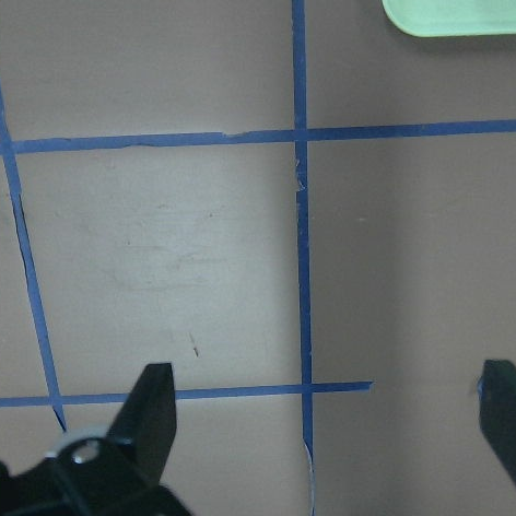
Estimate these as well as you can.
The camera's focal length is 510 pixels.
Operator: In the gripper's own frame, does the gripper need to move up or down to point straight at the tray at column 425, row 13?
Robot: You'd move up.
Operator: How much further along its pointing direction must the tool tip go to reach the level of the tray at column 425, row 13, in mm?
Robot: 279 mm more.
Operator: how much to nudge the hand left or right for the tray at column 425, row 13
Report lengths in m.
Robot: From here, 0.087 m to the right.
